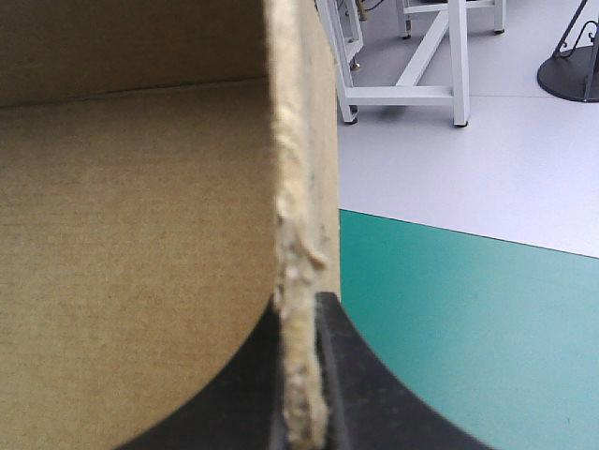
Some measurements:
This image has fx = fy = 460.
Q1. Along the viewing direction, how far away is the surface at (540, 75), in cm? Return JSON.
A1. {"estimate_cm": 232.8}

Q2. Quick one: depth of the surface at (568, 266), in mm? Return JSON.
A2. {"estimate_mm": 577}

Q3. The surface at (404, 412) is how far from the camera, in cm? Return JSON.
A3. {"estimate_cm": 6.9}

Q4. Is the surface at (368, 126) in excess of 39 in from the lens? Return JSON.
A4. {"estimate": true}

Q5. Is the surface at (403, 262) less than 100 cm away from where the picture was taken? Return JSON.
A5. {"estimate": true}

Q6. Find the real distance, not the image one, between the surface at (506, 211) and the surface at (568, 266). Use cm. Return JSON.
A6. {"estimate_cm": 123.9}

